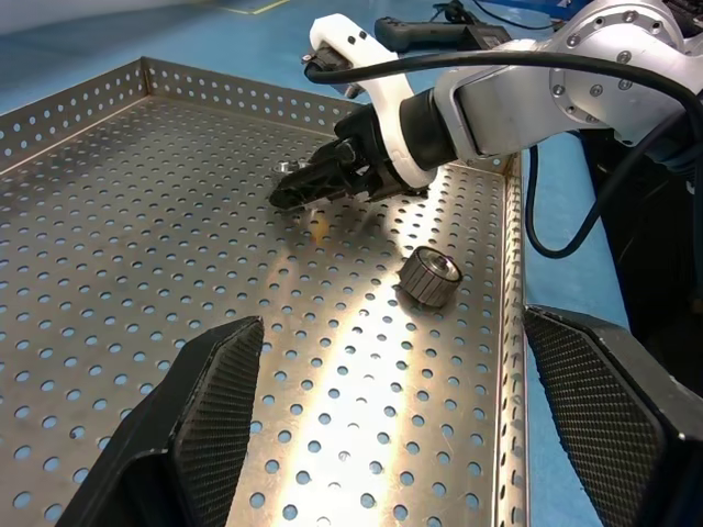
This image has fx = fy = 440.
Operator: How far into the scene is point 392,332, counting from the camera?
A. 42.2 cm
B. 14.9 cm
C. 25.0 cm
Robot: C
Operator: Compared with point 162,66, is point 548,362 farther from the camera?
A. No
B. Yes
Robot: A
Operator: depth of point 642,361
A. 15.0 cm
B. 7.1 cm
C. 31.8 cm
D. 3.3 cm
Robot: B
